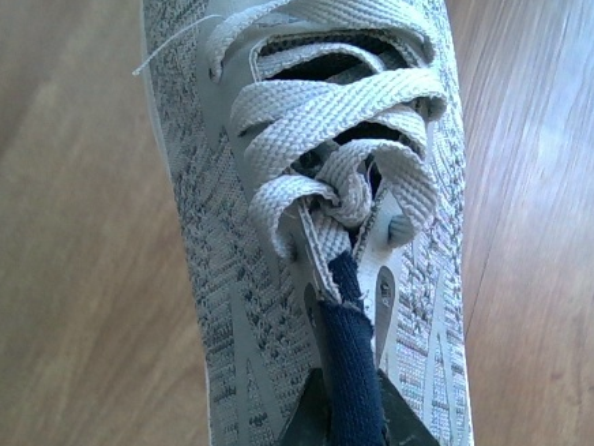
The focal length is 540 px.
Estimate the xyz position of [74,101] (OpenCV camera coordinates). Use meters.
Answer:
(-0.144, -0.078, 0.359)

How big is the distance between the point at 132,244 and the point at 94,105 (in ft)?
0.32

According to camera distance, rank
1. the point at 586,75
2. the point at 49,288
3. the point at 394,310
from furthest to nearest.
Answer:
the point at 586,75 → the point at 49,288 → the point at 394,310

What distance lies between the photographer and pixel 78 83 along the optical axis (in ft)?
1.19

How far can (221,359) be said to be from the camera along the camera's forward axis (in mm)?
112

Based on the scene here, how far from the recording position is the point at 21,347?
12.25 inches

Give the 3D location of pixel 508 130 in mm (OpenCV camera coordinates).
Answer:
(154, -67, 397)

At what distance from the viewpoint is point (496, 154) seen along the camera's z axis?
0.39 metres

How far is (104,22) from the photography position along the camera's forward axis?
1.242 feet

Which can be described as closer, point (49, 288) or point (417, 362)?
point (417, 362)

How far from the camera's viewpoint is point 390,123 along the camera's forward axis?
0.325ft

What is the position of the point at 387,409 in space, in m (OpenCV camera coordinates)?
(0.014, 0.028, 0.079)

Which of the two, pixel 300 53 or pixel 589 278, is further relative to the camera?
pixel 589 278

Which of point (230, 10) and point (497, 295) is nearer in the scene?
point (230, 10)

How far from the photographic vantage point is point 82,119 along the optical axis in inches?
14.03

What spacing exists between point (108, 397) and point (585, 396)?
0.30 metres

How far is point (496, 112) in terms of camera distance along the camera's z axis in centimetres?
40.1

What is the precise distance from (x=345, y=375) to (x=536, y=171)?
35.9 cm

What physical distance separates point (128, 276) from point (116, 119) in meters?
0.10

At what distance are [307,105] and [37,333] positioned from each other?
11.06 inches

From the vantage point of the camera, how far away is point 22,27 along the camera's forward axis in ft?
1.22

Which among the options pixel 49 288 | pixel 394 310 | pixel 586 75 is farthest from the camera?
pixel 586 75

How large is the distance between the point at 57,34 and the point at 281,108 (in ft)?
1.09
